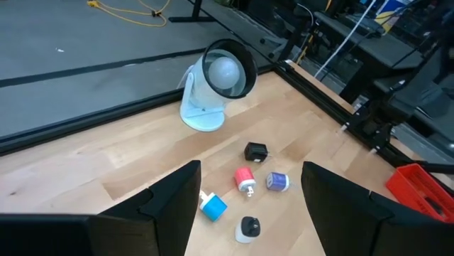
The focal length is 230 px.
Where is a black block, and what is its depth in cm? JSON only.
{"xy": [255, 151], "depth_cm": 48.1}
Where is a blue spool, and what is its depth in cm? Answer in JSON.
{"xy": [213, 207], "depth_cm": 36.1}
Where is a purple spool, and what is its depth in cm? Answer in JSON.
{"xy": [278, 182], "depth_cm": 44.9}
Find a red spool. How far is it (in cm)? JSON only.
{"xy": [245, 176], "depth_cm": 42.7}
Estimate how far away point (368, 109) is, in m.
0.711
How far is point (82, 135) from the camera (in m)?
0.397
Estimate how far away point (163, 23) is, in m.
2.716
